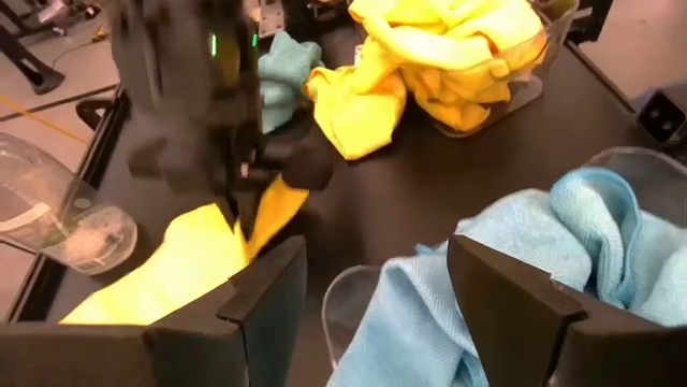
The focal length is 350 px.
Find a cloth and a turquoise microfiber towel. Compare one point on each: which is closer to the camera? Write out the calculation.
Cloth: pixel (447, 47), depth: about 33.8 cm
Turquoise microfiber towel: pixel (287, 63), depth: about 50.7 cm
Comparison: 33.8 < 50.7
Answer: cloth
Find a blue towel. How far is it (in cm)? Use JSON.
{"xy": [578, 230], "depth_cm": 18.2}
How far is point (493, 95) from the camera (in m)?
0.392
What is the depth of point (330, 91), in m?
0.490
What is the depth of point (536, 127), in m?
0.401
